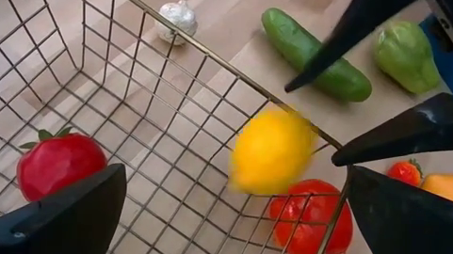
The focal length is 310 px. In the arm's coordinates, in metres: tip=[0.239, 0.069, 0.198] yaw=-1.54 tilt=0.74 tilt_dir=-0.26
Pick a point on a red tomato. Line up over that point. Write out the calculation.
Red tomato: at (61, 162)
Going straight down, the gripper lands at: (158, 217)
Offset right in the picture ≈ -0.085 m
Offset up in the picture ≈ 0.037 m
Picture right, in the arm's axes = (cos(yaw), sin(yaw)) = (cos(-1.54), sin(-1.54)) = (0.031, -1.000)
Picture up, in the arm's axes = (-sin(yaw), cos(yaw)) = (1.000, 0.031)
Move = offset right × picture right + offset up × picture up = -0.085 × (0.031, -1.000) + 0.037 × (1.000, 0.031) = (0.034, 0.086) m
Goal = tip + move = (0.239, 0.069) + (0.034, 0.086) = (0.273, 0.155) m
Distance to move = √(0.034² + 0.086²) = 0.092 m
Lined up already (within 0.02 m)? 0.092 ≥ 0.02, so no
